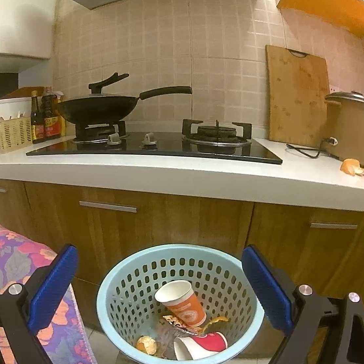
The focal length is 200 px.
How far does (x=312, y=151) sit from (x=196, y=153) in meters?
0.51

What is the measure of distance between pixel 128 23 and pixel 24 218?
98.4 centimetres

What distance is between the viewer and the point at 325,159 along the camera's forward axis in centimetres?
50.4

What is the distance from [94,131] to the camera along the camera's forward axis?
65.6cm

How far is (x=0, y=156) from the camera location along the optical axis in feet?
1.82

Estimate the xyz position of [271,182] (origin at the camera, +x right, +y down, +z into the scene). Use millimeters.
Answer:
(155, 0, 325)

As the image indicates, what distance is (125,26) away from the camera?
77.0 centimetres

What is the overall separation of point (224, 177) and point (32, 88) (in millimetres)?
1100

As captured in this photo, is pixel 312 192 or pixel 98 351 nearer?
pixel 312 192

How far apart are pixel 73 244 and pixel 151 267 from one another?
257 mm

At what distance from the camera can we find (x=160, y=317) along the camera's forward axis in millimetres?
428

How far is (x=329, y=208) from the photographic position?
1.098ft

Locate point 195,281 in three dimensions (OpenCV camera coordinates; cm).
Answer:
(3.4, 22.3, 41.6)

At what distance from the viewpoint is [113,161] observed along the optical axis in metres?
0.39

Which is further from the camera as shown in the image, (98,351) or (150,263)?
(98,351)

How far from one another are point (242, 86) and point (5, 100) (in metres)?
1.09

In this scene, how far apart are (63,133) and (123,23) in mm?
681

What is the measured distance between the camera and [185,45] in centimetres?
77.6

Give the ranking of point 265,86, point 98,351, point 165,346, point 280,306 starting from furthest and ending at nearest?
point 265,86 > point 98,351 > point 165,346 > point 280,306

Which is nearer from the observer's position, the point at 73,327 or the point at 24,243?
the point at 73,327

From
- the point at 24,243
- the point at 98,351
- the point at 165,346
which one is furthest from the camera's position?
the point at 98,351

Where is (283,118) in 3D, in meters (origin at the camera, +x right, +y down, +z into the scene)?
(0.436, -0.272, 0.758)

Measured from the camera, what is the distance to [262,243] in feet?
1.28
